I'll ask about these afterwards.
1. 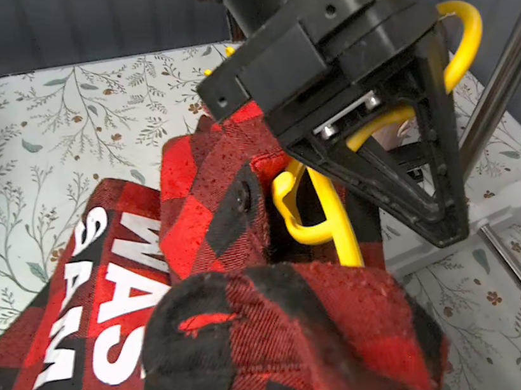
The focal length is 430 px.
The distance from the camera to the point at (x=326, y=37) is 11.6 centimetres.
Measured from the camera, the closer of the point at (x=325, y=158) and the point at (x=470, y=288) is the point at (x=325, y=158).
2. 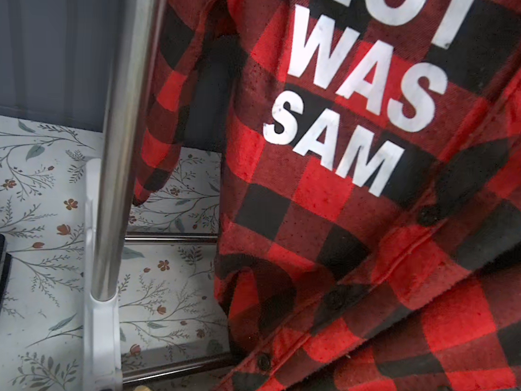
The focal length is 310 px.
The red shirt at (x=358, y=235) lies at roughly 24.7 centimetres from the camera.
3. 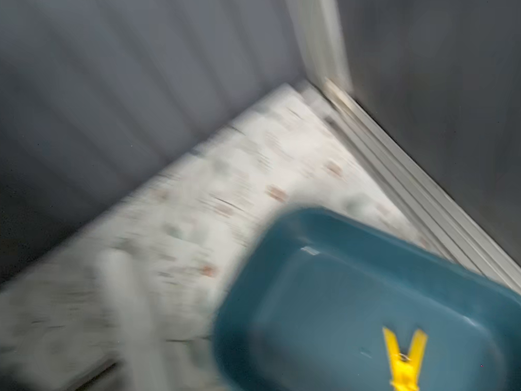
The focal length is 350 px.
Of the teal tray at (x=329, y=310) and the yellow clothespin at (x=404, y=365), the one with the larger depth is the teal tray.
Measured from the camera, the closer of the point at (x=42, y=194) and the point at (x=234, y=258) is the point at (x=234, y=258).
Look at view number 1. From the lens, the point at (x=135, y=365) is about 25.5 centimetres away.
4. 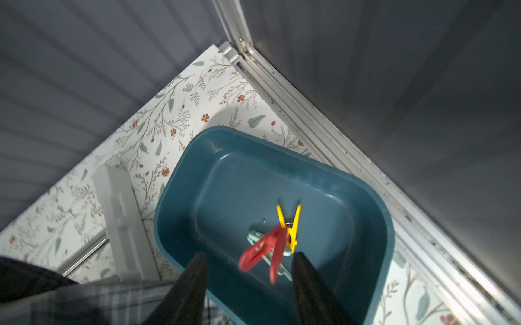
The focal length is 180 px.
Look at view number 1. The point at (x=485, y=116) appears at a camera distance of 30.4 centimetres.
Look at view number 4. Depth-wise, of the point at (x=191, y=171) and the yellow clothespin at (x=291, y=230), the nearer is the yellow clothespin at (x=291, y=230).
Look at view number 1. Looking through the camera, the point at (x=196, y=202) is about 21.0 centimetres away.
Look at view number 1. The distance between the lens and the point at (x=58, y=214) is 51.0 centimetres.
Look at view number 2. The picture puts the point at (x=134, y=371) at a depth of 29.7 centimetres.
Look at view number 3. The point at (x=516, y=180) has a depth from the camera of 24.4 centimetres.
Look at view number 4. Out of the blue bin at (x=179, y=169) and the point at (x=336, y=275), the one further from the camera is the blue bin at (x=179, y=169).
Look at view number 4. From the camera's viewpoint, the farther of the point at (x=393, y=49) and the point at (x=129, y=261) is the point at (x=129, y=261).
